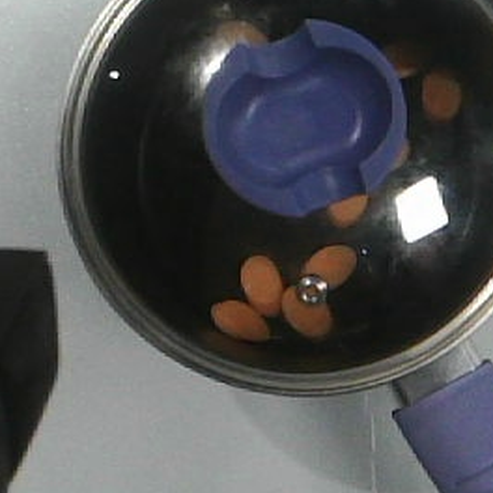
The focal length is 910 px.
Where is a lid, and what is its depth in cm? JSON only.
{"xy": [307, 150], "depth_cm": 27.4}
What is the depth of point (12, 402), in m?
0.09
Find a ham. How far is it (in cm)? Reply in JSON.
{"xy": [275, 290], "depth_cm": 30.7}
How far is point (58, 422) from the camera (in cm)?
38.7
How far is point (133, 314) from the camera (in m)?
0.31
